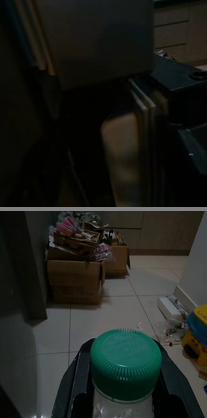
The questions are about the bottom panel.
distance between the spot at pixel (73, 371) and the green ribbed cap at pixel (125, 362): 0.9in.
nearer the camera, the green ribbed cap at pixel (125, 362) or the spot at pixel (179, 296): The green ribbed cap at pixel (125, 362).
the spot at pixel (32, 251) or the spot at pixel (73, 371) in front: The spot at pixel (73, 371).
the spot at pixel (97, 293)/the spot at pixel (66, 357) farther from lens: The spot at pixel (97, 293).
the spot at pixel (68, 338) depth estimate: 41.2in.
the spot at pixel (33, 293) depth: 40.4in.
